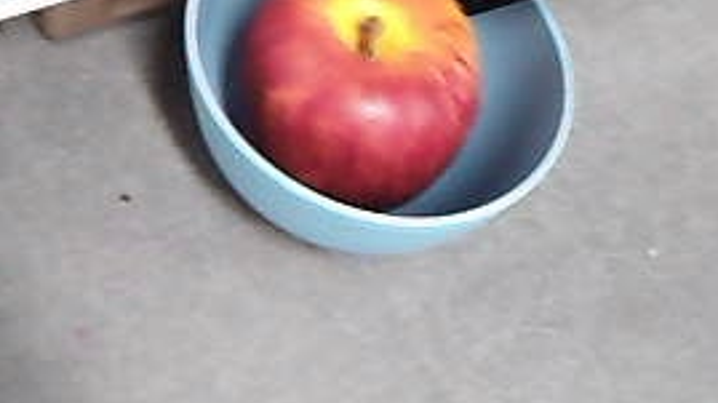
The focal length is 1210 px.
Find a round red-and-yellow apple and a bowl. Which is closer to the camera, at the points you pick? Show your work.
Round red-and-yellow apple: at (361, 78), depth ≈ 33.7 cm
Bowl: at (516, 145), depth ≈ 37.5 cm
Depths: 33.7 < 37.5
Closer to the camera: round red-and-yellow apple
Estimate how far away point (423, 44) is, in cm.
34.7
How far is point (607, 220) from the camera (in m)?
0.42
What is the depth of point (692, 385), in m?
0.41
